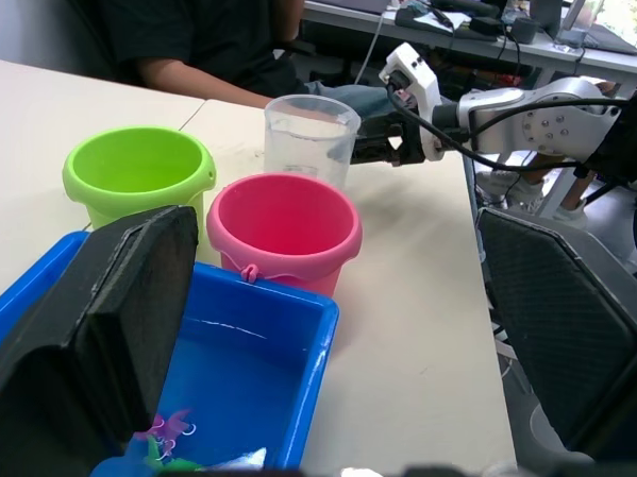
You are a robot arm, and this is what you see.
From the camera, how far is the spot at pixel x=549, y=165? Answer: approx. 422 millimetres
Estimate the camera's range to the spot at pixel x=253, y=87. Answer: approx. 955 millimetres
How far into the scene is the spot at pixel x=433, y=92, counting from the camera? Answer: approx. 421 millimetres
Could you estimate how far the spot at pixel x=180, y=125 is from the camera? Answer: approx. 599 millimetres
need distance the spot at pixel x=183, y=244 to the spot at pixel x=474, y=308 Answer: approx. 361 millimetres
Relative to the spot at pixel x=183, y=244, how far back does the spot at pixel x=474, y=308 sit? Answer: approx. 309 millimetres
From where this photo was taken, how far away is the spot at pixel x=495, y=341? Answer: approx. 366 millimetres
